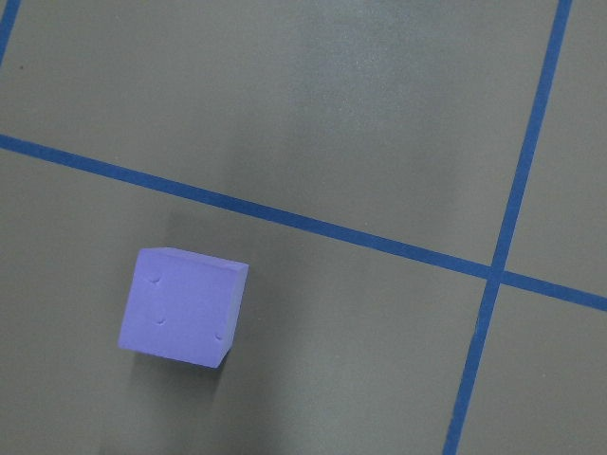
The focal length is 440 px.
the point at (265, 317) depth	321 mm
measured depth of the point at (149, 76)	325 mm
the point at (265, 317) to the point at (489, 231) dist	178 mm
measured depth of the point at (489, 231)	325 mm
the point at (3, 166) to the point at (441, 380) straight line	359 mm
